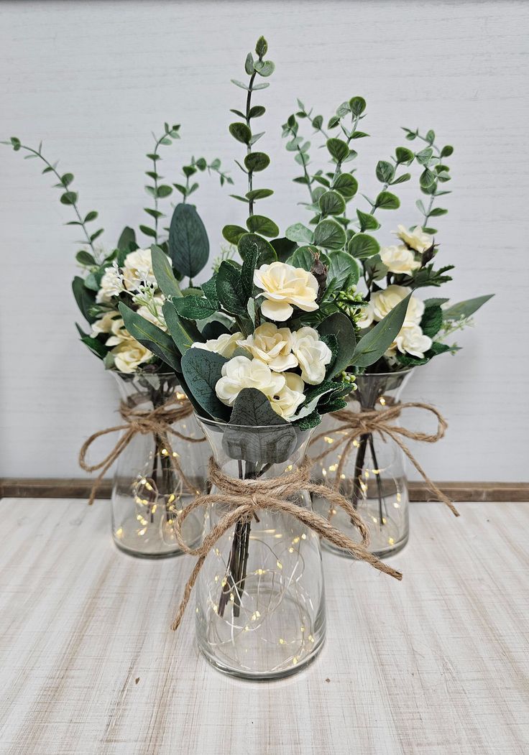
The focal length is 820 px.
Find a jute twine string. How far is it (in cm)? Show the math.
Position in the image: (271, 501)
Endpoints: (178, 519), (357, 514)
Size in the image = sqrt((357 - 178)^2 + (519 - 514)^2) = 179 px
Actual size: about 11.8 cm
Distance from the camera = focal length * actual size / size in the image = 820 * 11.8 / 179 = 54.1 cm
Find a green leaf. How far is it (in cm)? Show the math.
Position in the image: (188, 241)
Endpoints: (182, 204), (192, 277)
Size in the image = sqrt((192 - 182)^2 + (277 - 204)^2) = 74 px
Actual size: about 5.9 cm
Distance from the camera = focal length * actual size / size in the image = 820 * 5.9 / 74 = 65.4 cm
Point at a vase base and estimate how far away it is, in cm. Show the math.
Position in the image: (264, 674)
Endpoints: (209, 664), (315, 658)
Size in the image = sqrt((315 - 209)^2 + (664 - 658)^2) = 106 px
Actual size: about 7.3 cm
Distance from the camera = focal length * actual size / size in the image = 820 * 7.3 / 106 = 56.5 cm
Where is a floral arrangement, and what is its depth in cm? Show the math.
Position in the image: (264, 312)
Endpoints: (261, 38), (269, 421)
Size in the image = sqrt((269 - 261)^2 + (421 - 38)^2) = 383 px
Actual size: about 24.3 cm
Distance from the camera = focal length * actual size / size in the image = 820 * 24.3 / 383 = 52.0 cm
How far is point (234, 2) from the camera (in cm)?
69.5
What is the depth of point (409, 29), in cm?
69.7
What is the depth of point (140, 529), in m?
0.712
